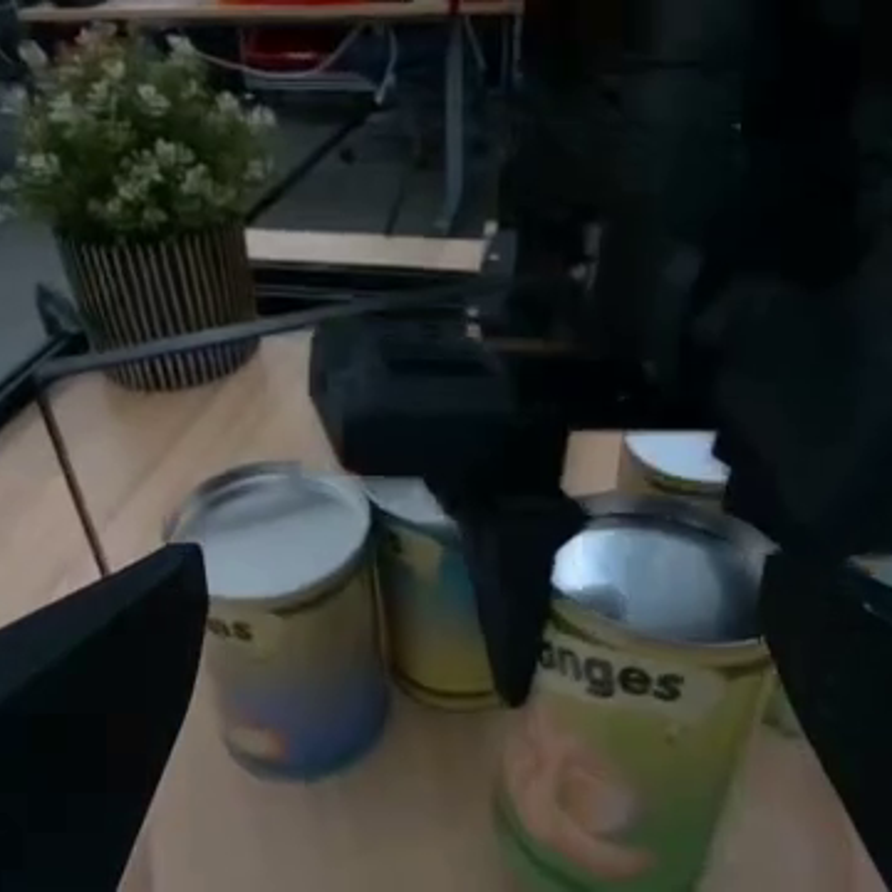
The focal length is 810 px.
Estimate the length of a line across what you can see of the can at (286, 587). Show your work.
Real size ≈ 11.6 cm
Edge pixels: (253, 466), (337, 769)
Size in the image = √((337 − 253)² + (769 − 466)²) = 314 px
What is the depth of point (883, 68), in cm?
9.9
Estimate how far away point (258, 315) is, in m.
0.704
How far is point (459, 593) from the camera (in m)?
0.275
